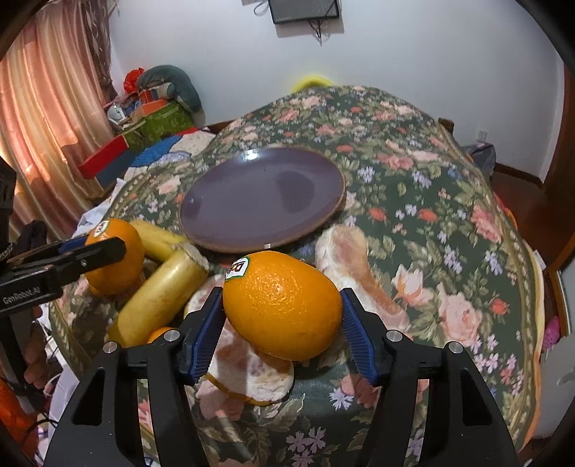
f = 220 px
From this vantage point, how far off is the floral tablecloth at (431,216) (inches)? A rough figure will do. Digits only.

8

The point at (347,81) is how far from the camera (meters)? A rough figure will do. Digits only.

1.10

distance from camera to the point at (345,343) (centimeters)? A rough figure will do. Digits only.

13

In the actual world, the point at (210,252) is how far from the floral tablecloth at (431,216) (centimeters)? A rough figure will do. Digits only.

23

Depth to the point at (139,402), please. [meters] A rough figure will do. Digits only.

0.11

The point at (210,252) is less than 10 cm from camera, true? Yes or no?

no

